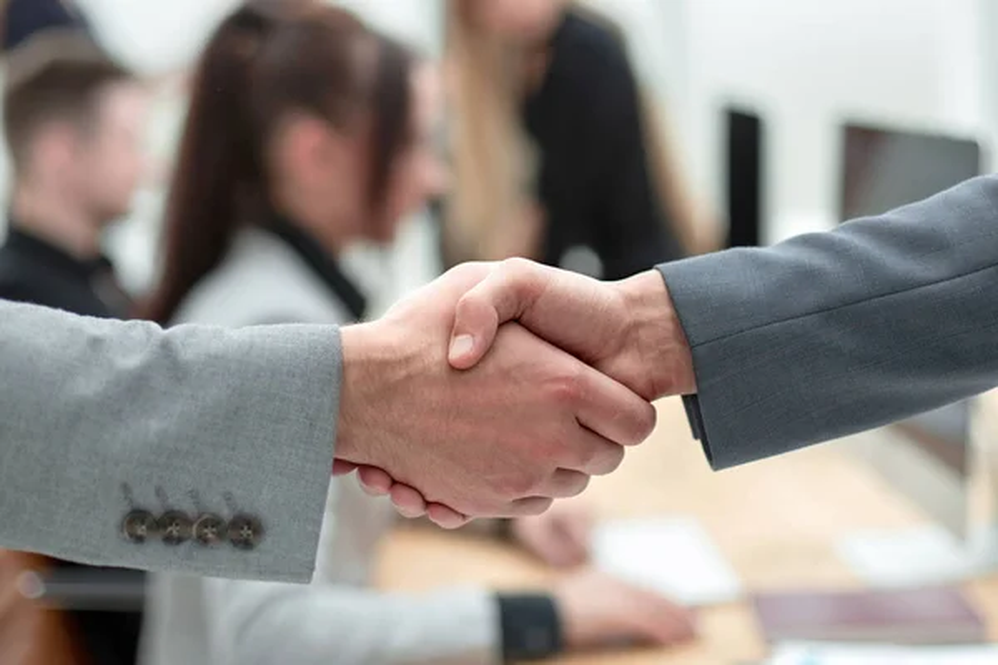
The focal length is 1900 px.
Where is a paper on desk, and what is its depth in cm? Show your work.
Location: (666, 559)
Edge pixels: (594, 534), (741, 586)
Size in pixels = √((741 - 594)² + (586 - 534)²) = 156 px
Real size ≈ 20.0 cm
Distance from the camera = focal length × real size / size in pixels = 1900 × 20.0 / 156 = 243.6 cm
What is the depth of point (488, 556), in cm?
254.1
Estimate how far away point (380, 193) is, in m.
2.51
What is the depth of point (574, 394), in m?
1.89
